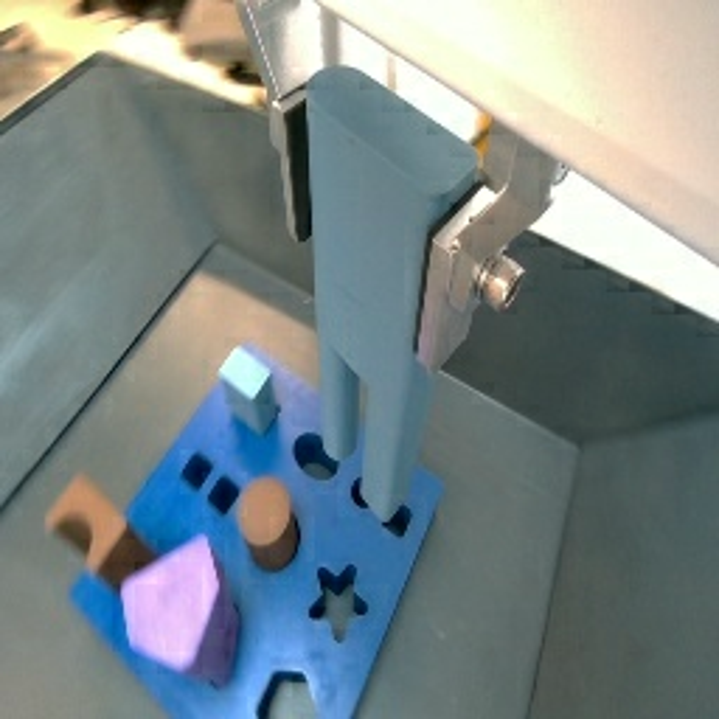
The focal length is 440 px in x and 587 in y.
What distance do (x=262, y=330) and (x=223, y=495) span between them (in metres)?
0.17

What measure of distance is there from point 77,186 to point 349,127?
495 millimetres

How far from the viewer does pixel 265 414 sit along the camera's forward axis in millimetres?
401

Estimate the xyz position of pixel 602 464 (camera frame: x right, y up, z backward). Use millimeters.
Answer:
(249, -78, -431)

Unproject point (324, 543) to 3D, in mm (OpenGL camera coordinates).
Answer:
(-23, -116, -368)

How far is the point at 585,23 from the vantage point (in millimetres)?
64

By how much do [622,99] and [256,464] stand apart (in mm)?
372

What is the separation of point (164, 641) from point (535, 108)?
0.26 m

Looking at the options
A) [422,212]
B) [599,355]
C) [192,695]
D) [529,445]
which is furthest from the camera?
[529,445]

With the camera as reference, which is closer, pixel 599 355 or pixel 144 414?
pixel 599 355

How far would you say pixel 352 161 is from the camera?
0.12 m

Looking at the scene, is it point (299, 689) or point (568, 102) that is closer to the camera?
point (568, 102)

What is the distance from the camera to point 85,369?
48.0cm

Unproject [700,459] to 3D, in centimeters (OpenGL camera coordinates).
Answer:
(29.6, -6.3, -36.7)

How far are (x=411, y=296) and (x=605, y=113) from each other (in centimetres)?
6.7

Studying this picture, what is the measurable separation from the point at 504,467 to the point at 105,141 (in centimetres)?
53.0

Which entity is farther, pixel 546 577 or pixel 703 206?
pixel 546 577

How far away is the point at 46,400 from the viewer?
0.45 metres

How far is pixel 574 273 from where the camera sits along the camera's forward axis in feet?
1.27

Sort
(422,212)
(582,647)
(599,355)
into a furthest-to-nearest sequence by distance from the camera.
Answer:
(599,355) → (582,647) → (422,212)

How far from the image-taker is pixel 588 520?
409mm

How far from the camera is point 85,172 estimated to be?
1.630ft

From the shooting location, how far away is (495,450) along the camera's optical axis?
462mm
